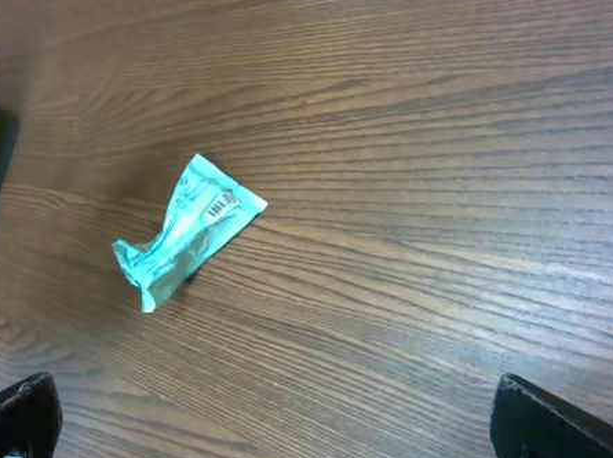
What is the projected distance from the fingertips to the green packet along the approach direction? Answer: 25.7 centimetres from the fingertips.
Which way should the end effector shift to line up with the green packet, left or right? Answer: Hmm, left.
